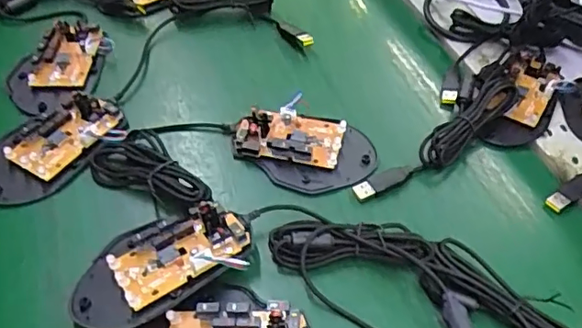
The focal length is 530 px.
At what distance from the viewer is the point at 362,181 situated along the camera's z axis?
386mm

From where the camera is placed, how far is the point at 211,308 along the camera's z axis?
0.305 m

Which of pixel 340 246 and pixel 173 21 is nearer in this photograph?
pixel 340 246

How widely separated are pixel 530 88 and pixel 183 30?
32.5cm

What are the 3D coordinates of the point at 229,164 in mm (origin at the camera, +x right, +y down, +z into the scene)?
(-46, 1, 412)

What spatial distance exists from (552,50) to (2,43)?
1.643 feet

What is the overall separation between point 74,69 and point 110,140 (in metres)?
0.107

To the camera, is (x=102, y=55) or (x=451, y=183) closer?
(x=451, y=183)

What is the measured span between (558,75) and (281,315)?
317 mm

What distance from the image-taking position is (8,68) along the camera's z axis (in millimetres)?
486

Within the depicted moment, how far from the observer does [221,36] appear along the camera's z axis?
0.530m

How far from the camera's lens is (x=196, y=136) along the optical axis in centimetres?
42.8

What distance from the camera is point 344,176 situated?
15.40 inches

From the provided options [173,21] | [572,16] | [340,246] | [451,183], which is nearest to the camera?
[340,246]

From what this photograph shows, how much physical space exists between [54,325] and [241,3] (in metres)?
0.332

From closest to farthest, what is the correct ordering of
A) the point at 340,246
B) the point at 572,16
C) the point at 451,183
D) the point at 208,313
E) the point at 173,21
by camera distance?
the point at 208,313 → the point at 340,246 → the point at 451,183 → the point at 572,16 → the point at 173,21

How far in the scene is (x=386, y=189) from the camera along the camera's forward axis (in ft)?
1.248

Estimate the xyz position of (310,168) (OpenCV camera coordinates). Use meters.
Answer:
(0.015, 0.003, 0.397)

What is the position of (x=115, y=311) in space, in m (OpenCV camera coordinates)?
(-0.101, 0.085, 0.315)

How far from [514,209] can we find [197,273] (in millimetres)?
227

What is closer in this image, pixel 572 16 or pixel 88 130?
pixel 88 130

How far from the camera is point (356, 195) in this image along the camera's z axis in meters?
0.379

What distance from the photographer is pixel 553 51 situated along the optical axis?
46.2cm
